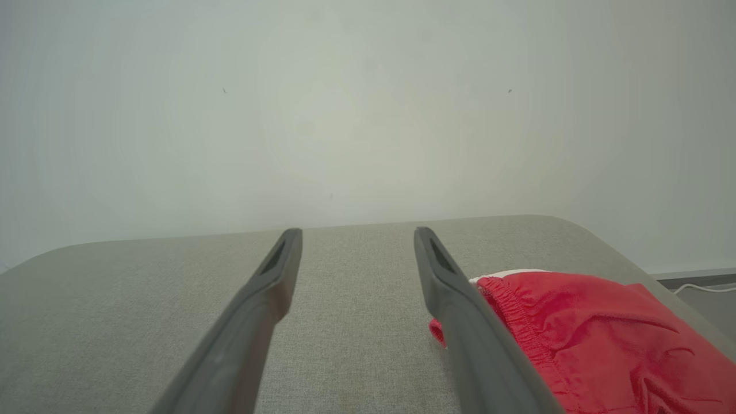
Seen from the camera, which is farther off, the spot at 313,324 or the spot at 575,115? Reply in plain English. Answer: Between the spot at 313,324 and the spot at 575,115, the object deeper in the scene is the spot at 575,115.
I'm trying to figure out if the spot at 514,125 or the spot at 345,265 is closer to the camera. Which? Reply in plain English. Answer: Of the spot at 345,265 and the spot at 514,125, the one nearer the lens is the spot at 345,265.
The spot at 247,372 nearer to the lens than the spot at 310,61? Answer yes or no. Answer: yes
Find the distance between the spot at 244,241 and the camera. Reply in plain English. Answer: Looking through the camera, the spot at 244,241 is about 17.6 inches away.
